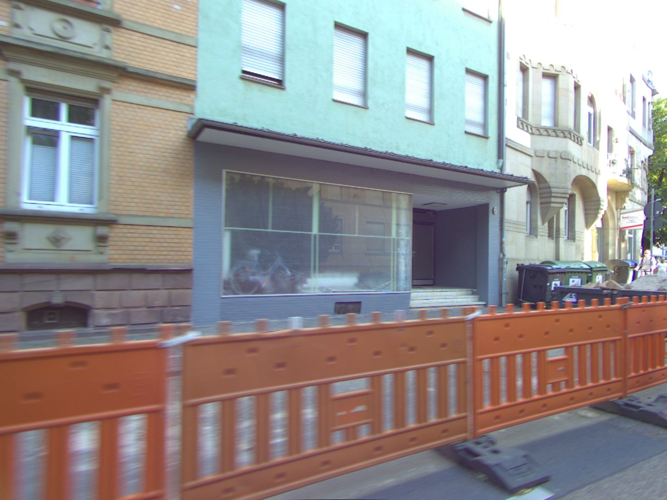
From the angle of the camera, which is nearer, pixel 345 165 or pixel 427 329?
pixel 427 329

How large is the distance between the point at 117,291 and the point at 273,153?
4116 millimetres

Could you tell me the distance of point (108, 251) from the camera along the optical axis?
24.6 feet

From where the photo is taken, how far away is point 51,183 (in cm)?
733

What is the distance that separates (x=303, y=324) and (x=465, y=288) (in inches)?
247

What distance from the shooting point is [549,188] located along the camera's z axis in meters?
14.3

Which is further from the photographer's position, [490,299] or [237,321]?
[490,299]

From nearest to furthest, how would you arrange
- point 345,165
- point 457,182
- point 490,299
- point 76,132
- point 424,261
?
1. point 76,132
2. point 345,165
3. point 457,182
4. point 490,299
5. point 424,261

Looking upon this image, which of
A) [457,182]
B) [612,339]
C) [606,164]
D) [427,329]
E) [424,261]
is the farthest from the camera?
[606,164]

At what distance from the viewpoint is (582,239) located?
696 inches

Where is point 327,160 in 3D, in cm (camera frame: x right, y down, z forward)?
(-14, -203, 972)

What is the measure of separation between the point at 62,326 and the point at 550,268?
12240mm

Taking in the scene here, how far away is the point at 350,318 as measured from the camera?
945cm

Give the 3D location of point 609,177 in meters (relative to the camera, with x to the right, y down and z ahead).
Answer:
(12.12, -3.06, 17.76)

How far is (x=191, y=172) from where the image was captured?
824cm

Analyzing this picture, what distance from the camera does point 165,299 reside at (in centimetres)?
793

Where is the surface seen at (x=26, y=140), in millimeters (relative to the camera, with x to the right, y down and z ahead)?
(-5431, -1867, 7407)

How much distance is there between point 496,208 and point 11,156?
38.9 ft

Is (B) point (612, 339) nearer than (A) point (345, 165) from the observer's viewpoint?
Yes

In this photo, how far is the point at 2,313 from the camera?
6.75 metres

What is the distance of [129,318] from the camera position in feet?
25.1

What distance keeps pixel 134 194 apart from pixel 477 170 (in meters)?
8.11

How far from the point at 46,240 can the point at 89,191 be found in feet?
3.66
